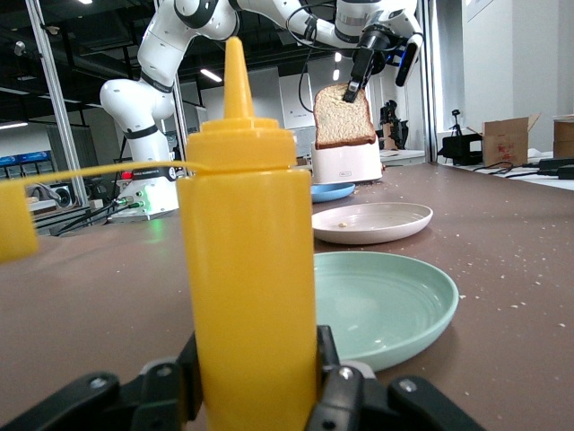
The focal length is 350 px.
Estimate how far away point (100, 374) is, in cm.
11.3
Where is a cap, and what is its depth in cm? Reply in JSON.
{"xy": [242, 141], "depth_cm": 9.8}
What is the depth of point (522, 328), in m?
0.241
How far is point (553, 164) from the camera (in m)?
0.978
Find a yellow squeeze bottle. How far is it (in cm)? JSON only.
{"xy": [246, 206], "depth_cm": 9.8}
